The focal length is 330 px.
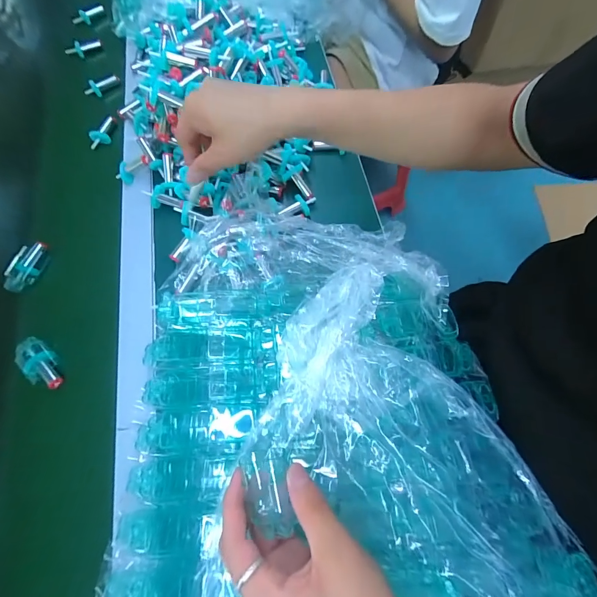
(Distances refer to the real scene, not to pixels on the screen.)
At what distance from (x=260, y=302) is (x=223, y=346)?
0.062 meters

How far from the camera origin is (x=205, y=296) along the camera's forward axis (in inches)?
14.56

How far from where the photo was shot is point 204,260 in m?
0.376

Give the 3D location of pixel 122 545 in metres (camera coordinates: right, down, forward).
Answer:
(-0.159, 0.222, 0.303)

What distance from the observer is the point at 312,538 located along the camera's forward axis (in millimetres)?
211

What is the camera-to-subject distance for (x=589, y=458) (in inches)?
12.48

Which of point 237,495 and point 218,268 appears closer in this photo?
point 237,495

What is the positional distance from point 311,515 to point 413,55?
0.862 meters

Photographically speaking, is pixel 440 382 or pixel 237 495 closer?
pixel 237 495

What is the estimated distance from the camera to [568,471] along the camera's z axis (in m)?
0.317

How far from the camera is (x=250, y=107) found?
291 millimetres

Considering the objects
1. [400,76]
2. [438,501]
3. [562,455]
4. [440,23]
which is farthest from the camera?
[400,76]

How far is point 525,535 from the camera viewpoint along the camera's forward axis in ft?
0.938

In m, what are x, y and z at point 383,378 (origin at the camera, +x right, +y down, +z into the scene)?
(0.080, 0.075, 0.317)

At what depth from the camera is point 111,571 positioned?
0.301 m

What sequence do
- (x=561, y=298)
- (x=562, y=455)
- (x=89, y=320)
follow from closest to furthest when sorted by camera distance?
(x=562, y=455), (x=561, y=298), (x=89, y=320)

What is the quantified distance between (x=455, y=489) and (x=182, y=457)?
0.815 ft

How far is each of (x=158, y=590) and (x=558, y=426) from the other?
1.311ft

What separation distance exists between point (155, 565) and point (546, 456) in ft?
1.232

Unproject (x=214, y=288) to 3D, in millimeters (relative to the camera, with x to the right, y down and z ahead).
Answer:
(-94, -12, 371)

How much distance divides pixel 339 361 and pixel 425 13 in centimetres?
66.1

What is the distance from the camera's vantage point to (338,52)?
737mm

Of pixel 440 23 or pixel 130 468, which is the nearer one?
pixel 130 468
